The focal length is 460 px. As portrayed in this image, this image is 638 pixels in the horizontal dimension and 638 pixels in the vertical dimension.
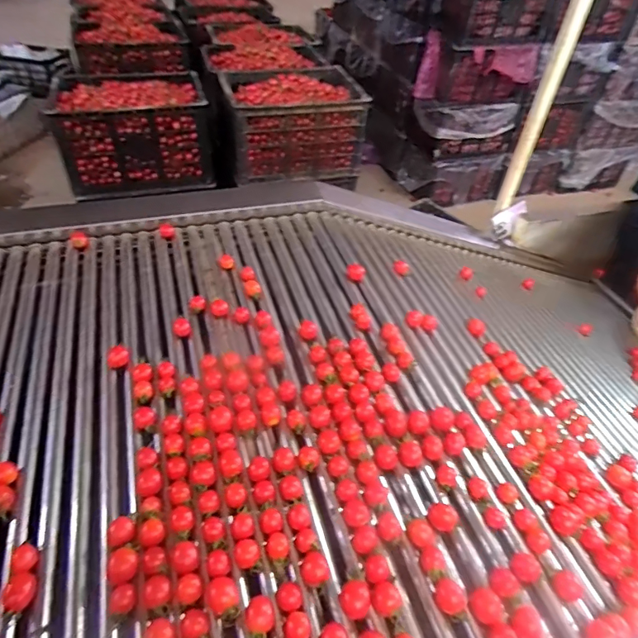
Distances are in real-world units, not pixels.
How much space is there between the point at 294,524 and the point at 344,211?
69.6 cm

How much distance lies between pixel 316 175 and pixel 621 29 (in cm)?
163.4

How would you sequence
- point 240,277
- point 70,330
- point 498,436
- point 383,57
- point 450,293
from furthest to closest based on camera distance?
point 383,57, point 450,293, point 240,277, point 70,330, point 498,436

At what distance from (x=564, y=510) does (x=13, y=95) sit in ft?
8.956

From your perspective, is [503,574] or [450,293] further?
[450,293]

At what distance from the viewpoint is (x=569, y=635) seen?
1.521 ft

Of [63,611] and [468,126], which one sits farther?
[468,126]

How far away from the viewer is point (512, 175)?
120.9cm

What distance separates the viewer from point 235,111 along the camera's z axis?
55.69 inches

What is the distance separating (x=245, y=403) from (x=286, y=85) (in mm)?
1325

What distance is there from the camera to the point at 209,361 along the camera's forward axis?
0.667m

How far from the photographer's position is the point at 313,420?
1.999ft

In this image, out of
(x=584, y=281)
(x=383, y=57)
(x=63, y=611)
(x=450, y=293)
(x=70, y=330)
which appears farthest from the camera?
(x=383, y=57)

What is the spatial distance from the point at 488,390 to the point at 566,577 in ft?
0.935

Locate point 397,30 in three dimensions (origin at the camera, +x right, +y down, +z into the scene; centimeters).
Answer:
(37.9, -139.9, 223.4)

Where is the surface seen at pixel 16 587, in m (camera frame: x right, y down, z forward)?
(-0.287, 0.255, 0.438)

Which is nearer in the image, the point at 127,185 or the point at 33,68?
the point at 127,185

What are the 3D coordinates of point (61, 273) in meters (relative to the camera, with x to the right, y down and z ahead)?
(-0.439, -0.077, 0.785)

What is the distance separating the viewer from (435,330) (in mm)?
813

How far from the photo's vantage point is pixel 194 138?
1450mm

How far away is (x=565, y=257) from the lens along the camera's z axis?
4.470ft

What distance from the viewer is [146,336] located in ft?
2.304

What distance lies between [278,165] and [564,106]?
1.621m
